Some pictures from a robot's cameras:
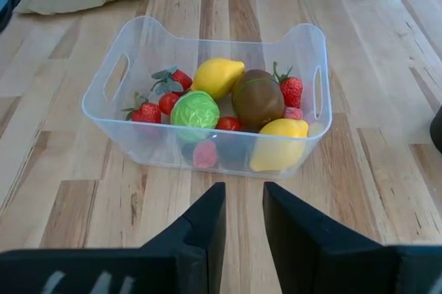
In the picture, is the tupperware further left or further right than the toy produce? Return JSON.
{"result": "left"}
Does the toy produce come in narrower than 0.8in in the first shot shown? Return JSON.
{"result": false}
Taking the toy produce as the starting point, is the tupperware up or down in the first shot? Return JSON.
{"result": "up"}
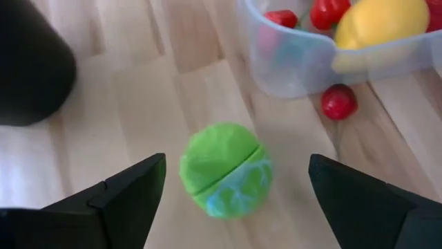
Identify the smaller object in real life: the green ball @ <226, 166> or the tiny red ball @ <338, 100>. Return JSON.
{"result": "tiny red ball"}
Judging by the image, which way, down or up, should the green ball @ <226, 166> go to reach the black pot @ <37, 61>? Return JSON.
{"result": "up"}
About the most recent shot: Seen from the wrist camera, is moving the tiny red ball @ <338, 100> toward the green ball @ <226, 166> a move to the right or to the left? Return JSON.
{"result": "left"}
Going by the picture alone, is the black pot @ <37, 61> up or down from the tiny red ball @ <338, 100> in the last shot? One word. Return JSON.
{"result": "up"}
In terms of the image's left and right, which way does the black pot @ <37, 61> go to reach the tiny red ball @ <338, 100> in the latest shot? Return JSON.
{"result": "right"}
